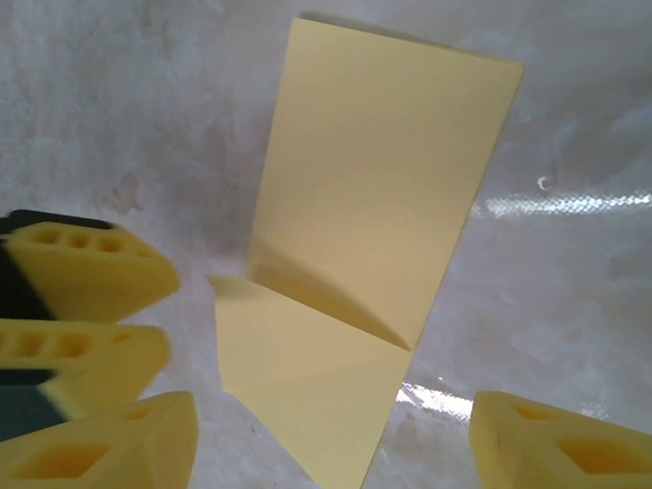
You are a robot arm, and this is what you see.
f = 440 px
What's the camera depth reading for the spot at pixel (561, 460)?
about 2.4 inches
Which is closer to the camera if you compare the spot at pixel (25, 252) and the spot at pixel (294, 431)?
the spot at pixel (25, 252)
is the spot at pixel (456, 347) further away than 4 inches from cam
yes
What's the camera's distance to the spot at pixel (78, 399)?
about 5.0 inches
